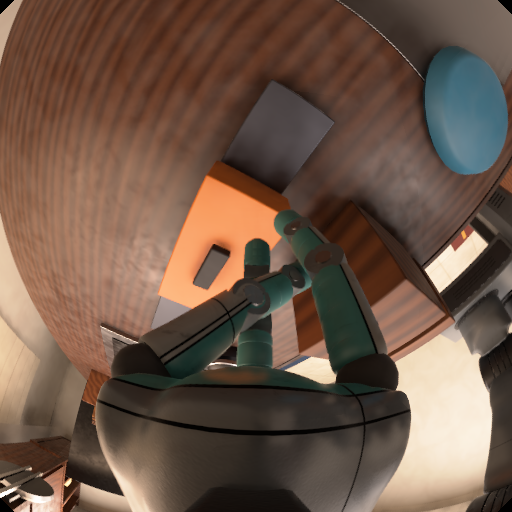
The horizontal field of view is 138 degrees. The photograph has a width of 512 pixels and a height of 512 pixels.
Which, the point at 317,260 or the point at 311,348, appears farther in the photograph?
the point at 311,348

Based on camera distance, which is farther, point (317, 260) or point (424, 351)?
point (424, 351)

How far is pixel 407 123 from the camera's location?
172 mm

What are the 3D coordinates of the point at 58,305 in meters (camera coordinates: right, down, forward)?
(-0.609, 0.153, 0.440)

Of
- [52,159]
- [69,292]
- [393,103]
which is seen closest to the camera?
[393,103]

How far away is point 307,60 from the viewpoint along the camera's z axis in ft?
0.468

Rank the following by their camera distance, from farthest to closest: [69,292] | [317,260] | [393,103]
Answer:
[69,292]
[393,103]
[317,260]

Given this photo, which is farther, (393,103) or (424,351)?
(424,351)

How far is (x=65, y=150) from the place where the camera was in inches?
7.27

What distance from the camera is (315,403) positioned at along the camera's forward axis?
2.6 centimetres

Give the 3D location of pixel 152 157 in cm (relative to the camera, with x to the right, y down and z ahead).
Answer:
(-12.2, -11.6, 21.0)

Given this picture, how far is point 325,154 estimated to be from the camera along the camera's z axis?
0.210 meters

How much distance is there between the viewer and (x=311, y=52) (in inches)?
5.36

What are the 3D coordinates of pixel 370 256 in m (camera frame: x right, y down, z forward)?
(0.109, 0.000, 0.182)

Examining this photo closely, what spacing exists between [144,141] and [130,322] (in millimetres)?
432

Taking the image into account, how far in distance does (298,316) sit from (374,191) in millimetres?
186

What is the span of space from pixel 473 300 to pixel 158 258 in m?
0.653

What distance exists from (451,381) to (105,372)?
3872mm

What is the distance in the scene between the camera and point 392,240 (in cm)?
23.5

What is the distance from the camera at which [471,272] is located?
1.028 feet

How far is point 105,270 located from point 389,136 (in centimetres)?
49.5

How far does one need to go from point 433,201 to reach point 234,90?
30.9 centimetres

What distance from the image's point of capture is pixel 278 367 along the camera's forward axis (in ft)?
1.931
